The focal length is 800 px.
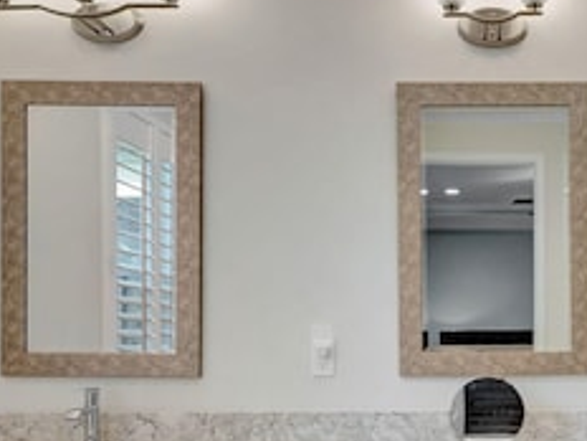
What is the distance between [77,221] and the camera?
257 centimetres

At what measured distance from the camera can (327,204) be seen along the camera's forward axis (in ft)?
7.94

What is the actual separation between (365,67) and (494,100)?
0.39m

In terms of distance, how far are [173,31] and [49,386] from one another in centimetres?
109

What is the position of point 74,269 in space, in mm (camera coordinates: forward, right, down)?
(2558, -606, 158)

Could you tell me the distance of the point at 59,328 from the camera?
8.33ft

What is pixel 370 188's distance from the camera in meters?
2.39

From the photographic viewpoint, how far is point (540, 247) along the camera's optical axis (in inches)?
87.8

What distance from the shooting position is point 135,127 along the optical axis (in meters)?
2.57

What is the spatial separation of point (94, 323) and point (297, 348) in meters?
0.58

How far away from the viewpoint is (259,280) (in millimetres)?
2435

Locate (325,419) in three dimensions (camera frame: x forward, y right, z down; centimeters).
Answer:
(233, 9, 58)

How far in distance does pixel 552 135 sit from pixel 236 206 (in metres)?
0.94

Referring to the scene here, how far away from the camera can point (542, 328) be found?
2209mm

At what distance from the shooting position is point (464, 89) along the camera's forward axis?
7.69 feet

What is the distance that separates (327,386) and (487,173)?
2.54 ft

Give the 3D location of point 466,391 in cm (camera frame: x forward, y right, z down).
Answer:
(209, 46, 46)

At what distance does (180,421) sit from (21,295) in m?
0.59
